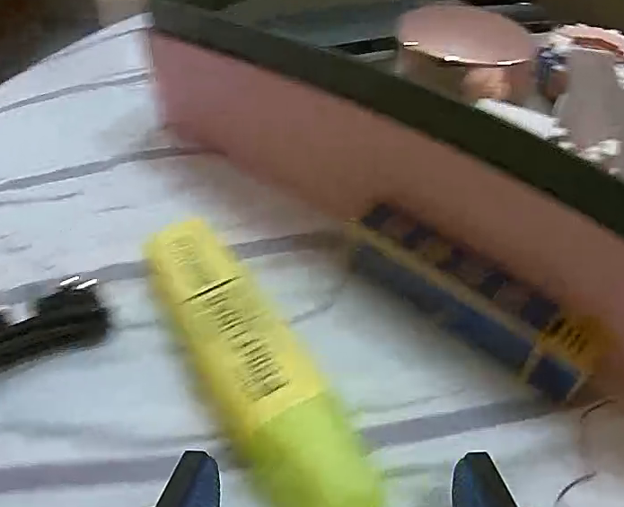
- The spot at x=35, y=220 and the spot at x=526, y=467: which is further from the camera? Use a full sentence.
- Of the spot at x=35, y=220 and the spot at x=526, y=467, the more distant from the viewpoint is the spot at x=35, y=220.
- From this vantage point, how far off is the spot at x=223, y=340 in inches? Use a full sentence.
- The estimated depth of the spot at x=223, y=340 from the camera is 5 inches.
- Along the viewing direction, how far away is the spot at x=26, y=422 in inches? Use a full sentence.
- In this image, the depth of the spot at x=26, y=422 is roughly 5 inches.
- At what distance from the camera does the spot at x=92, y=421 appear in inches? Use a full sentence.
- In this image, the depth of the spot at x=92, y=421 is roughly 5 inches.
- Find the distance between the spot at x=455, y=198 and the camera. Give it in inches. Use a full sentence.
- Judging by eye, the spot at x=455, y=198 is 6 inches from the camera.
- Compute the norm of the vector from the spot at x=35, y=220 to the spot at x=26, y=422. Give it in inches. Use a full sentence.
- The spot at x=35, y=220 and the spot at x=26, y=422 sit about 3 inches from each other.
